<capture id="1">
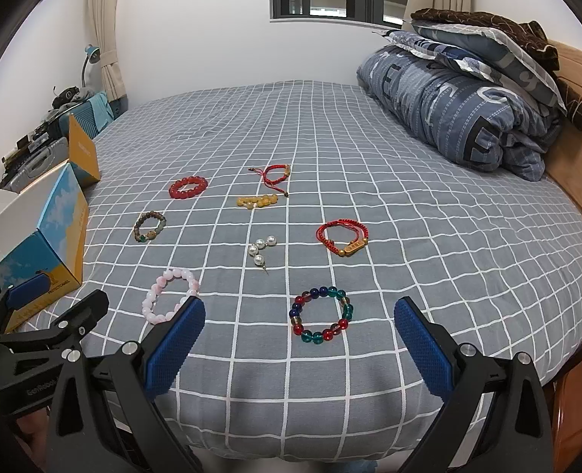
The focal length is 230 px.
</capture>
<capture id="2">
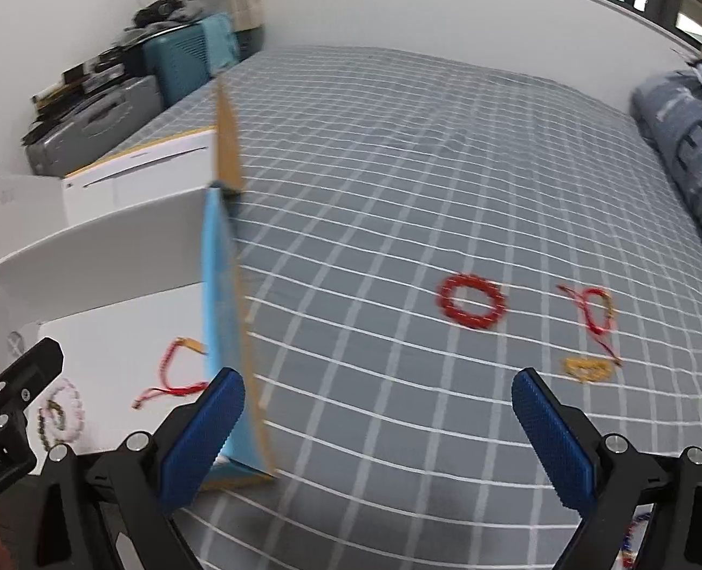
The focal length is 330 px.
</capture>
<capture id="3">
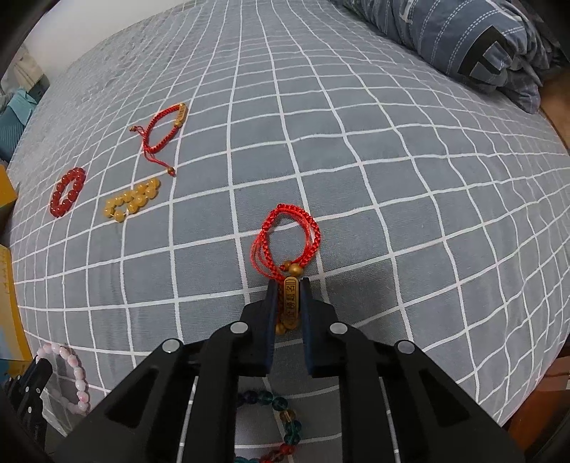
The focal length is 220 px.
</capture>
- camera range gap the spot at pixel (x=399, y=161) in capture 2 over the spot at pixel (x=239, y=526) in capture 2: 0.351 meters
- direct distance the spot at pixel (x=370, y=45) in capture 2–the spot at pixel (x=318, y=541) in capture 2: 1.305 meters
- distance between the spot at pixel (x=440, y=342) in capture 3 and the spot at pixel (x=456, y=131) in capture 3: 0.209 meters
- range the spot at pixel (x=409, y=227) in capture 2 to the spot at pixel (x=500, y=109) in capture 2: 0.587 meters
